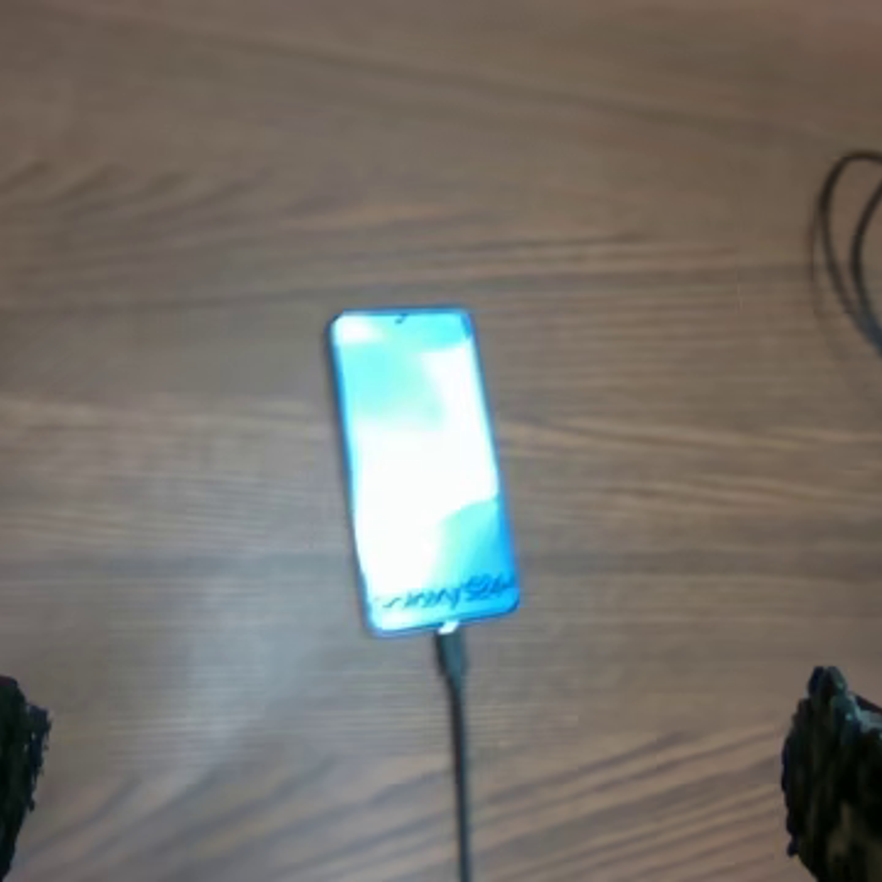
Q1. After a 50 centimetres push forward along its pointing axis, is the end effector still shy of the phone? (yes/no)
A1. no

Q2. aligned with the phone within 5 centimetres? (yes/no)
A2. no

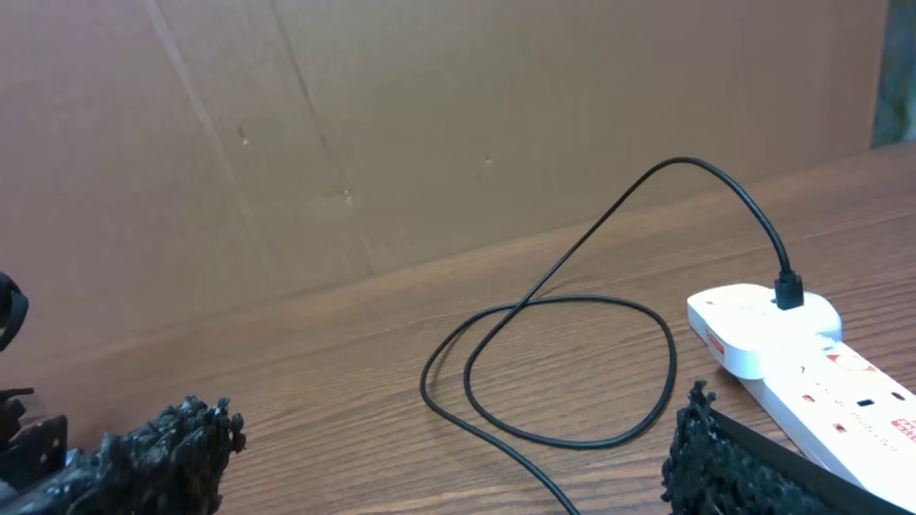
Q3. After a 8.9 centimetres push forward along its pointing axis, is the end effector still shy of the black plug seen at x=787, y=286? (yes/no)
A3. yes

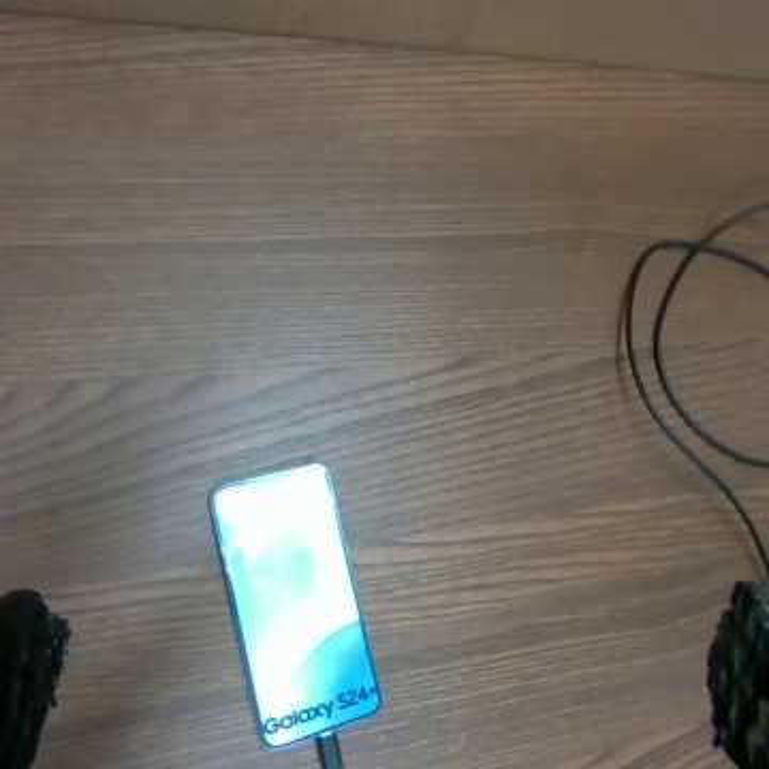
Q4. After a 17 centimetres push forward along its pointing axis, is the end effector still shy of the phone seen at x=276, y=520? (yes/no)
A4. yes

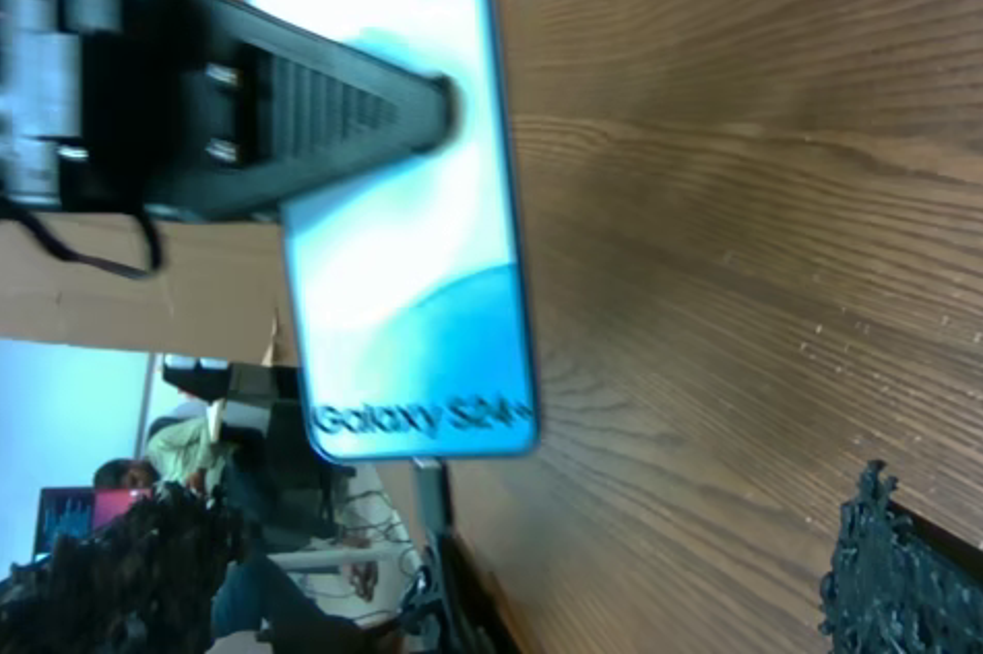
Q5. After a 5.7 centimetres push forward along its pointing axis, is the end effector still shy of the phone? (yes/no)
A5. yes

